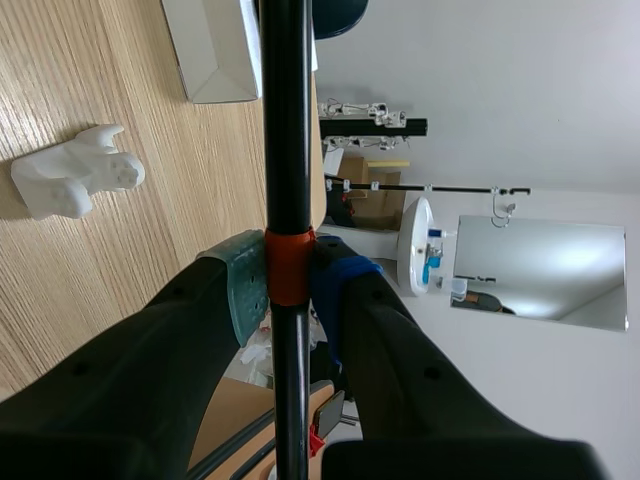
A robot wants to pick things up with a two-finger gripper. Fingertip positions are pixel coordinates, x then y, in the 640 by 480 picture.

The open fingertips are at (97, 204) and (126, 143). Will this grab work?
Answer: Yes

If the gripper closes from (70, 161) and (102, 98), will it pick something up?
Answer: No

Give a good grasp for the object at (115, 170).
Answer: [[68, 128], [120, 213]]

